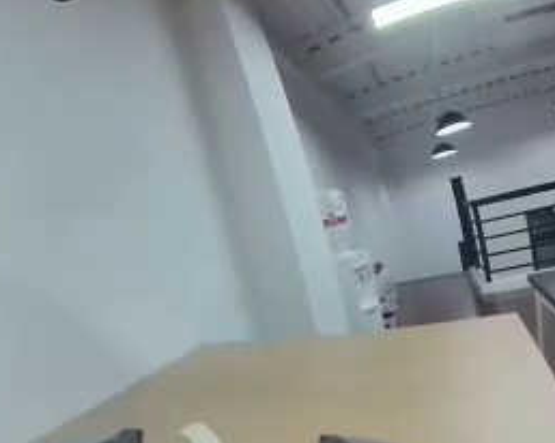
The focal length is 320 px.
How far from the camera would you say the spot at [396, 168] is in m?
Answer: 4.79 m
How far away does the spot at [480, 409] sit from the point where this was shot in m?
Answer: 0.42 m
Need depth of the spot at [203, 97] from the camera. I need it in m.
Answer: 1.50 m
